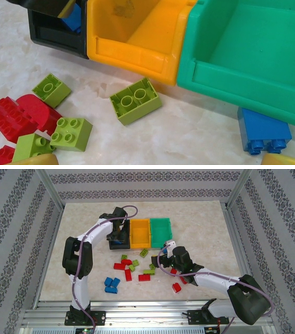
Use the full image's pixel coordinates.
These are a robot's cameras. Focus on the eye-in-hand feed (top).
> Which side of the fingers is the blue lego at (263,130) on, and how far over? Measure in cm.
8.2 cm right.
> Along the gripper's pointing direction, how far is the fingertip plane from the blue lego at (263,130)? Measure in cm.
Approx. 6.1 cm.
